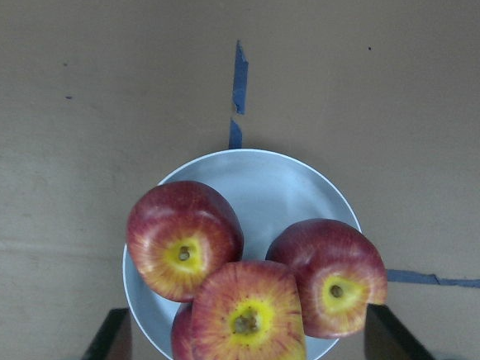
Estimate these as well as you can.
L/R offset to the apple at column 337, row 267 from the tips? My estimate is 2.4 in to the right.
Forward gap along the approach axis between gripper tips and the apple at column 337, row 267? That'd be 2.9 in.
